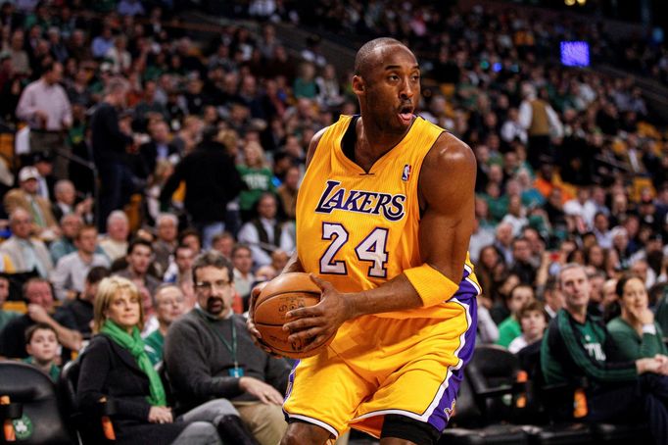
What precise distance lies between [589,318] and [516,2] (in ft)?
143

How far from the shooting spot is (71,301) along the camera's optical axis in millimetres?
16422

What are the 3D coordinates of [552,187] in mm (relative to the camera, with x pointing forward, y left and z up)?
(33406, -3636, 578)

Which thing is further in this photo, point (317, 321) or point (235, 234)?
point (235, 234)

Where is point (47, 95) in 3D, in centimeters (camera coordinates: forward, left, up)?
(2414, 344, 152)

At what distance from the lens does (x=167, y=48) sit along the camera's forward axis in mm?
31766

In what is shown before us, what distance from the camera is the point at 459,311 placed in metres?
8.13

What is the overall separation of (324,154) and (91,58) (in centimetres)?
2214

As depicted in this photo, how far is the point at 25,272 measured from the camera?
1797cm

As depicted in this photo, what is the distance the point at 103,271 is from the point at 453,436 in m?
3.69

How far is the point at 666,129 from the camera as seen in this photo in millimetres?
47437

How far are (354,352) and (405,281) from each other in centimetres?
45

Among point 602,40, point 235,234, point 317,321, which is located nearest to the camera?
point 317,321

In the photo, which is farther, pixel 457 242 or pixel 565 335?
pixel 565 335

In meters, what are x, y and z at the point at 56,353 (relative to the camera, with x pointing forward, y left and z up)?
(13.72, 1.89, -0.89)

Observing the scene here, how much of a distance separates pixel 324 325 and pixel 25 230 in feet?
39.4

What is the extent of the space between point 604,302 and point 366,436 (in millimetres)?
4646

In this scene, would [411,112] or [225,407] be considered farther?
[225,407]

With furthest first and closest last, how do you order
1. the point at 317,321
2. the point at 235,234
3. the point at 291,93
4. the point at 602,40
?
the point at 602,40
the point at 291,93
the point at 235,234
the point at 317,321

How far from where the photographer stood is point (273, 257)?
773 inches

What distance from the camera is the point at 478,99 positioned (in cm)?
3778

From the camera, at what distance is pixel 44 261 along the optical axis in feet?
62.6

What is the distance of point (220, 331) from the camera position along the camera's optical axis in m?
12.5
